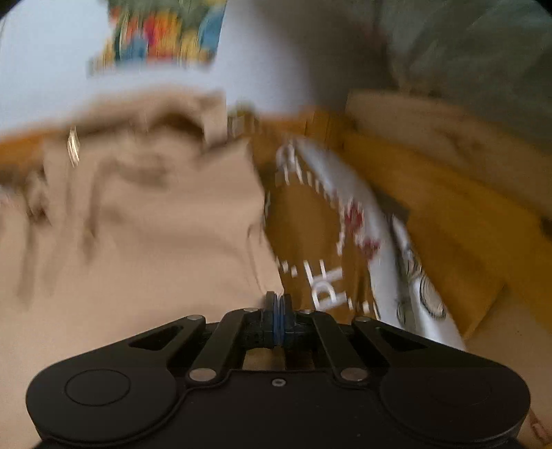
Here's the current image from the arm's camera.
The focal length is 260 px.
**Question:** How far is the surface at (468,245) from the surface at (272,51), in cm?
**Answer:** 40.1

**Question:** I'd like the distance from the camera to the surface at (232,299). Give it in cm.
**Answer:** 14.8

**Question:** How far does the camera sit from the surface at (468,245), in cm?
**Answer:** 16.8

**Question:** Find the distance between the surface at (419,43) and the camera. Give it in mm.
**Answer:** 148

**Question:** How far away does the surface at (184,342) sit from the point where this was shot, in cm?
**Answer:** 7.0

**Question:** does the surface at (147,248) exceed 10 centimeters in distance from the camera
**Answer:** yes

